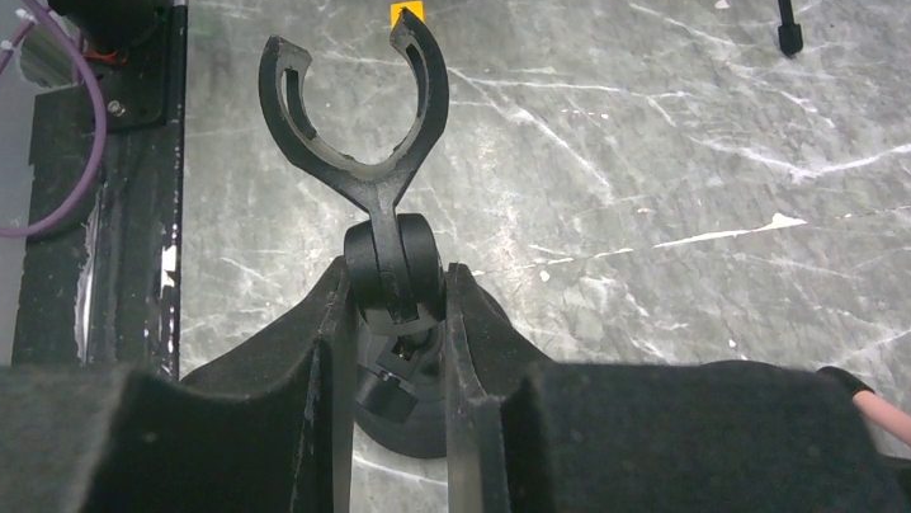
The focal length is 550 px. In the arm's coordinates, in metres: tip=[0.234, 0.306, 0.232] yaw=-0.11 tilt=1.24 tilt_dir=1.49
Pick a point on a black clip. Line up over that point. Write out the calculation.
Black clip: pixel (391, 253)
Going straight down, the gripper lands at: (404, 274)
Gap right in the image ≈ 0.001 m
Gap up in the image ≈ -0.002 m
Image right, in the arm's axes = (cos(yaw), sin(yaw)) = (cos(-0.11), sin(-0.11)) = (0.994, -0.110)
Image up, in the arm's axes = (-sin(yaw), cos(yaw)) = (0.110, 0.994)
Move = gap right · image right + gap up · image up = 0.001 · (0.994, -0.110) + (-0.002) · (0.110, 0.994) = (0.001, -0.002) m
Target = tip + move = (0.234, 0.306) + (0.001, -0.002) = (0.235, 0.304) m
Length of the move = √(0.001² + (-0.002)²) = 0.002 m
Lined up before moving (within 0.02 m)? 0.002 < 0.02, so yes
